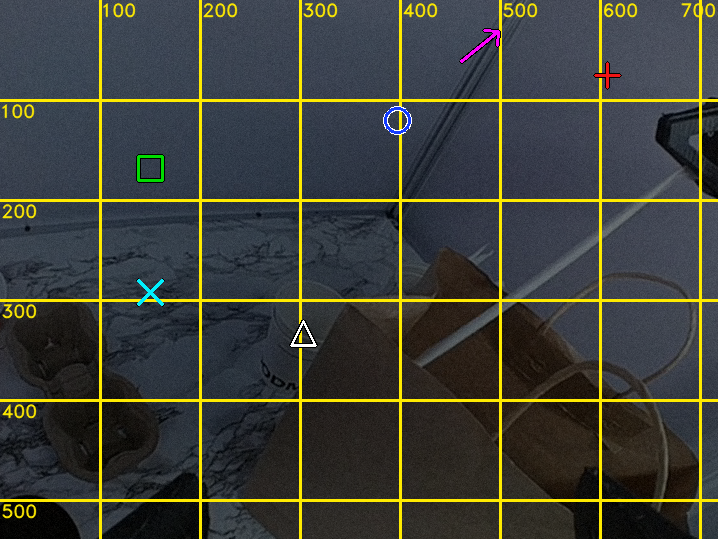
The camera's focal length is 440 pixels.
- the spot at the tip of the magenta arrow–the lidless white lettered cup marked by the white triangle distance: 69.3 cm
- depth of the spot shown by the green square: 60.2 cm
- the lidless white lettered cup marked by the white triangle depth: 44.5 cm
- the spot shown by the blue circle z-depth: 81.4 cm
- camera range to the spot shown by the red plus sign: 61.1 cm
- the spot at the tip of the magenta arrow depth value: 74.0 cm
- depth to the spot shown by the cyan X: 54.0 cm
